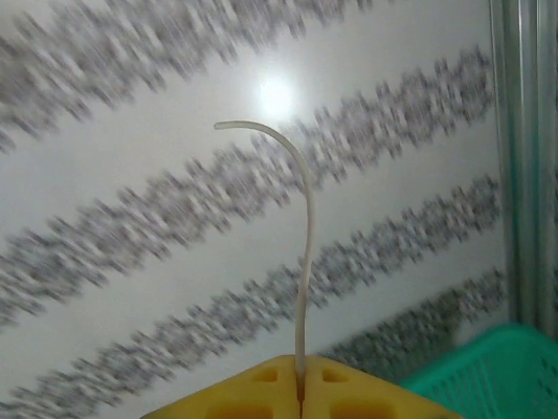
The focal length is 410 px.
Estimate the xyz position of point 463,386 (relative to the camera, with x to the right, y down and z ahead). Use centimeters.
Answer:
(19.0, 18.2, 41.0)

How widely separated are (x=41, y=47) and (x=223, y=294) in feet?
0.83

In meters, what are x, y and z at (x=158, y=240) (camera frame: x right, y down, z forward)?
(-0.106, 0.028, 0.367)

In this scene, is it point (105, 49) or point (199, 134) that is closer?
point (105, 49)

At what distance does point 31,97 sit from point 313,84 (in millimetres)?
213

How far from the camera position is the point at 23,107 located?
0.30 meters

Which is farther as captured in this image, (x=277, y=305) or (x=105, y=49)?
(x=277, y=305)

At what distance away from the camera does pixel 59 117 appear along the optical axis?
31.0 centimetres

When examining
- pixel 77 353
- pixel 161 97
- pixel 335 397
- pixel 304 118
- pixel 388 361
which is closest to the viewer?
pixel 335 397

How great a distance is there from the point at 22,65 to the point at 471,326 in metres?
0.55

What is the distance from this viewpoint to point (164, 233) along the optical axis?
366mm

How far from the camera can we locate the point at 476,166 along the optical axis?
0.43 meters

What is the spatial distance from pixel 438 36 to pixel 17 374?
1.602ft

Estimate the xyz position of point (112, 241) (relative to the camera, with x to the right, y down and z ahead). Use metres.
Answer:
(-0.142, 0.028, 0.357)

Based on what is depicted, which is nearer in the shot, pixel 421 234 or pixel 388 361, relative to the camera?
pixel 421 234

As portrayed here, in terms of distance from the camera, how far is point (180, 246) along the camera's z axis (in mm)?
375

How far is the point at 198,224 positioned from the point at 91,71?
0.15m

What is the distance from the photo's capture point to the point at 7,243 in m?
0.33

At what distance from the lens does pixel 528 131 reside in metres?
0.39

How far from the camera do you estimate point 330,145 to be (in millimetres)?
375

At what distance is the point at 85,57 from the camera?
30.0cm

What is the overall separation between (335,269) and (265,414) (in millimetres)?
369

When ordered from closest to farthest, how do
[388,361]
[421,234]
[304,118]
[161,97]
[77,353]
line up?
[161,97] → [304,118] → [77,353] → [421,234] → [388,361]
